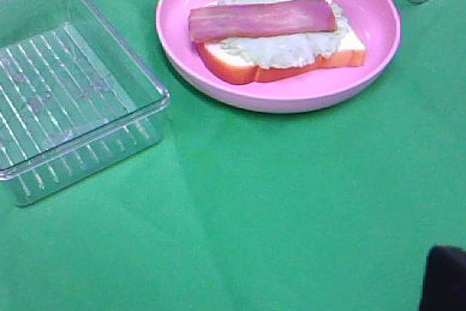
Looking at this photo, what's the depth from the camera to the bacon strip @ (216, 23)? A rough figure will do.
Approximately 51 centimeters.
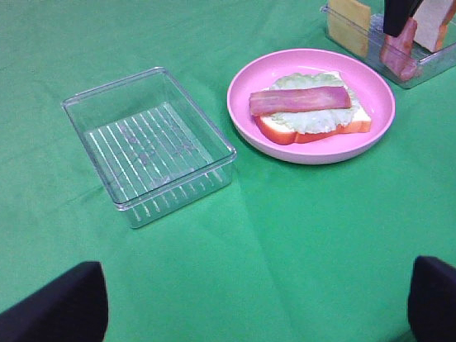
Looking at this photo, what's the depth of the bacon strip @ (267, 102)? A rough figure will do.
Approximately 51 centimeters.
